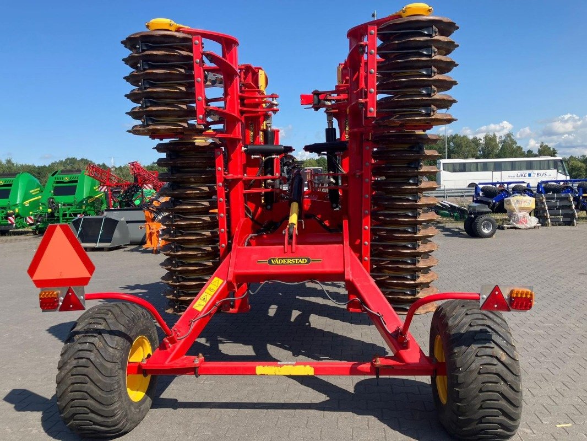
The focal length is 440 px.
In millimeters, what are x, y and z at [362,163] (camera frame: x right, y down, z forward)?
(674, -561, 4348)

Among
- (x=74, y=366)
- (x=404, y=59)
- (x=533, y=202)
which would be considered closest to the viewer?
(x=74, y=366)

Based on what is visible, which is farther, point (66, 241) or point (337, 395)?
point (337, 395)

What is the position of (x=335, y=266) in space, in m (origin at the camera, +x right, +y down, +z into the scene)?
(0.37, 0.40, 3.89)

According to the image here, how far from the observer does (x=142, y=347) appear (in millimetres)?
3482

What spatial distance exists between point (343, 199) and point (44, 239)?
3063mm

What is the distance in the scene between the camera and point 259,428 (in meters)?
3.33

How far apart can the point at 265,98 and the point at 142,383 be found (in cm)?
403

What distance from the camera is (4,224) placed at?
62.4 ft

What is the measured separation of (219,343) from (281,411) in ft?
6.00

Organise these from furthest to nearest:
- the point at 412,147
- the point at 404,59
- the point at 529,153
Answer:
the point at 529,153, the point at 412,147, the point at 404,59

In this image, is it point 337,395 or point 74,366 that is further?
point 337,395

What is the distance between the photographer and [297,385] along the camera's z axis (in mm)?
4090

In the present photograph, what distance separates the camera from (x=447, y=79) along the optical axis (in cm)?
354

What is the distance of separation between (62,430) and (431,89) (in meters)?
3.92

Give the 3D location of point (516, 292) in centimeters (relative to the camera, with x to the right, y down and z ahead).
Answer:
(140, 45, 278)

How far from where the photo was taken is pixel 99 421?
9.78 ft

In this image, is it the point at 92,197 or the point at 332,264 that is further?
the point at 92,197

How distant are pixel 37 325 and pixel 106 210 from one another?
9.98m

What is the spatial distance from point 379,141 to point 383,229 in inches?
34.8

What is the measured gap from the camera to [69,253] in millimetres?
3012

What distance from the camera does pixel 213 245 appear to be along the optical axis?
4730mm

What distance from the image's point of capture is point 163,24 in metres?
3.97
